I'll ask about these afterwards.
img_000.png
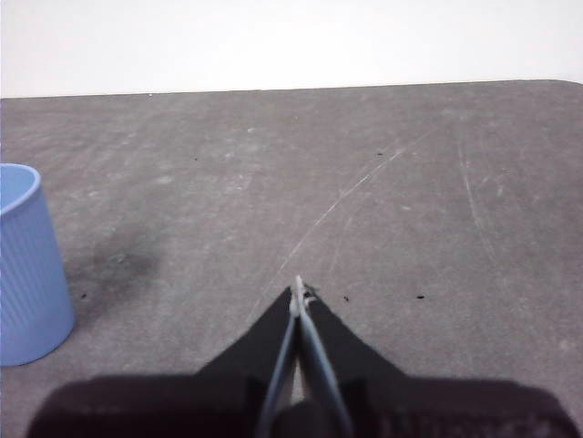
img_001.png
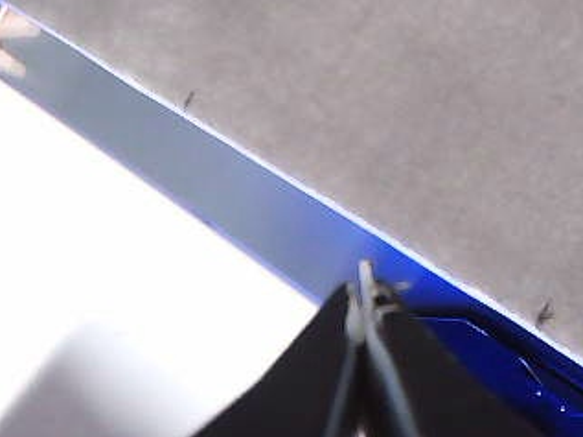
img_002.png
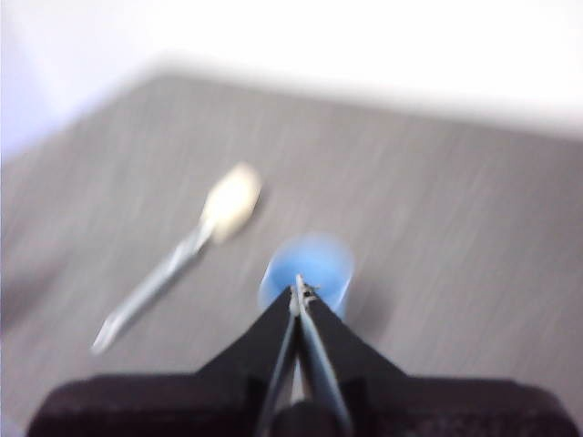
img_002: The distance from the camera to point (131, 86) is 1026 millimeters.
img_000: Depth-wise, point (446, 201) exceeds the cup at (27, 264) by 165 millimeters.
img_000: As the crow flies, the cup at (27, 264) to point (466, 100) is 616 millimeters.
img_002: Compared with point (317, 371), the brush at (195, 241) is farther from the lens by 497 millimeters.
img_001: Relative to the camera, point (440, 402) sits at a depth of 93 millimeters.
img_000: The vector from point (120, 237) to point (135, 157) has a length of 170 millimeters.
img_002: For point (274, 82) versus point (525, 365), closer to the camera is point (525, 365).
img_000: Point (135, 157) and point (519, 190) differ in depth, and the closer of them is point (519, 190).
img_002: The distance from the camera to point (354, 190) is 662 millimeters.
